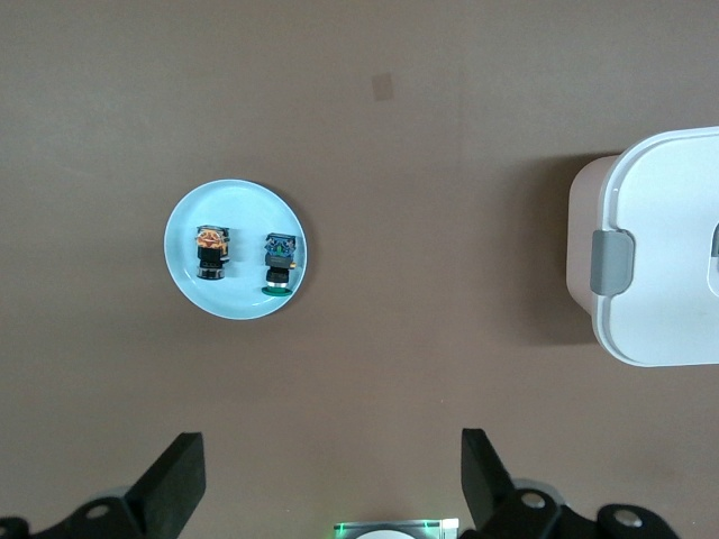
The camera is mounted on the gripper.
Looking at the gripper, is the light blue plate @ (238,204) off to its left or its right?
left
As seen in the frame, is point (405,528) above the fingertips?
no
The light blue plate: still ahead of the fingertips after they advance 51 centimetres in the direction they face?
no
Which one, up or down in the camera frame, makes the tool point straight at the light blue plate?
up
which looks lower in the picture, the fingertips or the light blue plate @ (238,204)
the fingertips
